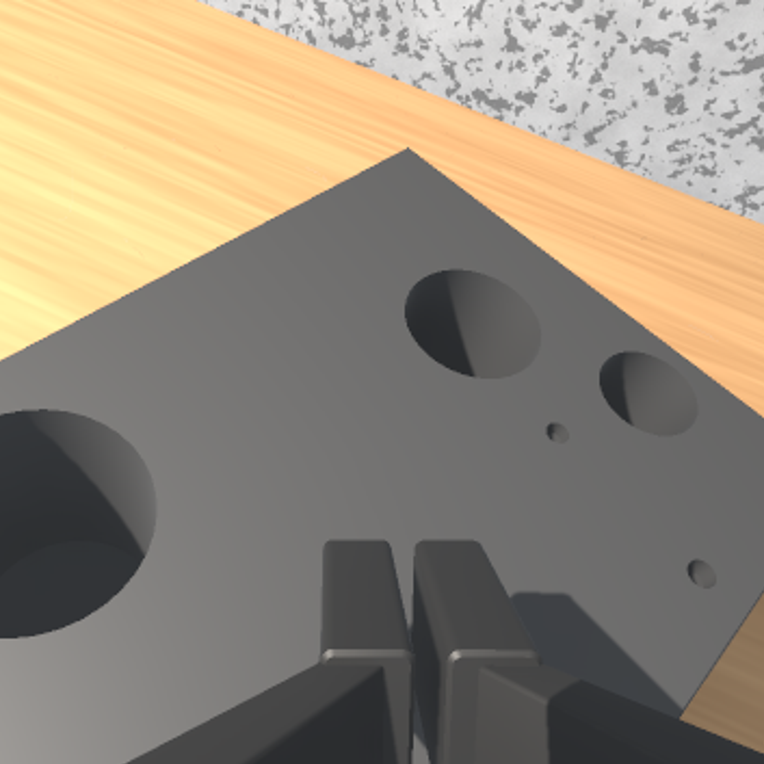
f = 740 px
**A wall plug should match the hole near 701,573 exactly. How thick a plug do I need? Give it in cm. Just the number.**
0.6

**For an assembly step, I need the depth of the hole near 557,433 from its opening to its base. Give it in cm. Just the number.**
0.3

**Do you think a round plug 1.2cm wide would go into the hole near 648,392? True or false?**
true

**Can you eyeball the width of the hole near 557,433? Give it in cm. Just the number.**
0.5

